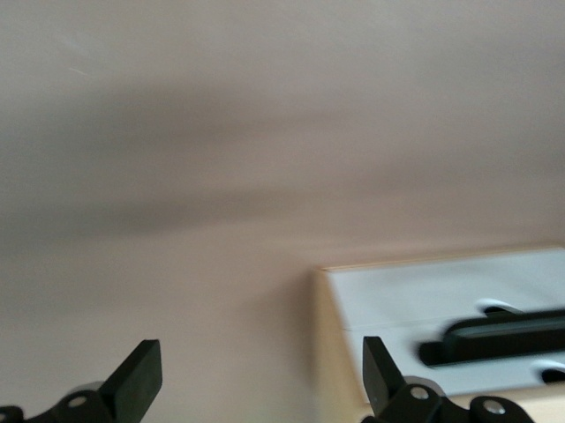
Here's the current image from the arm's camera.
Q: the depth at the spot at [476, 232]?
A: about 16.8 inches
Q: I need the actual distance from the spot at [36, 116] to the spot at [358, 222], not the on-screen one.
A: about 13.7 inches
Q: Tell me how far into the scene the spot at [36, 116] sits, measured from the camera.
A: about 12.5 inches
Q: Please tell me the depth of the spot at [154, 88] as seen from the camera.
A: about 12.6 inches
